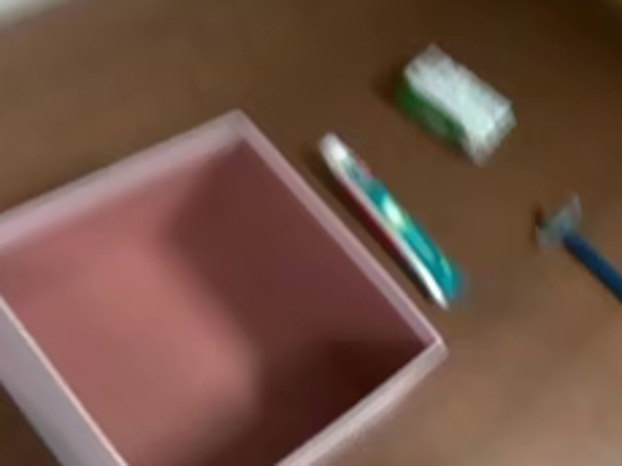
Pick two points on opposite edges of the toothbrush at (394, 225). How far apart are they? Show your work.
Physical span ≈ 15.5 cm
Edges: (323, 139), (454, 297)
Span in pixels = √((454 - 323)² + (297 - 139)²) = 205 px
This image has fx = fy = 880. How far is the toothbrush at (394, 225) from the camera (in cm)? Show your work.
Depth = focal length · physical span / span in pixels = 880 · 15.5 / 205 = 66.5 cm
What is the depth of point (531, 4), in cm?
87.1
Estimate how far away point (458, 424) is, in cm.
59.4
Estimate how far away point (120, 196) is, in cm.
50.8
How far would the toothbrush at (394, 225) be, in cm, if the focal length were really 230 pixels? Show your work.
Depth = focal length · physical span / span in pixels = 230 · 15.5 / 205 = 17.4 cm
